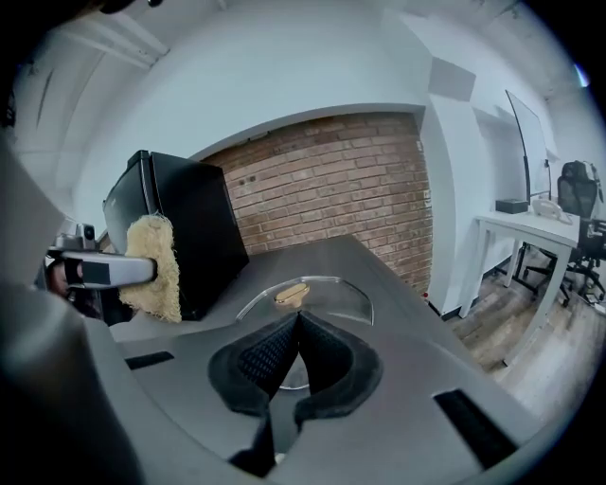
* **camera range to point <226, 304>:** 16 inches
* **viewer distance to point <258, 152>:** 29 inches
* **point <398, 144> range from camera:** 26 inches
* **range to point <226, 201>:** 23 inches
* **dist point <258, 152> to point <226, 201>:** 15 inches
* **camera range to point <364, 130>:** 26 inches
